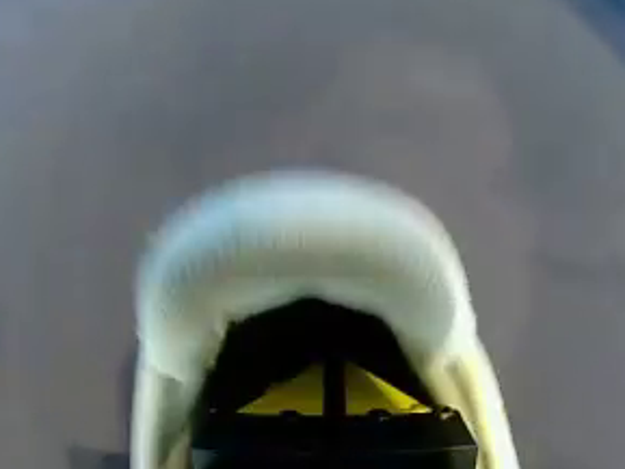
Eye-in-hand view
From the lens, the surface at (x=87, y=392) is about 151 millimetres away.
The surface at (x=27, y=422) sits 144 millimetres from the camera.
Between the surface at (x=342, y=454) and the surface at (x=27, y=422), the distance is 140 millimetres.
The camera is separated from the surface at (x=418, y=11) by 221 millimetres.
In this image, the depth of the surface at (x=342, y=454) is roughly 78 millimetres.
Seen from the camera, the surface at (x=548, y=342) lies at a depth of 168 millimetres.
The distance between the camera and the surface at (x=474, y=7) comes out to 226 millimetres.
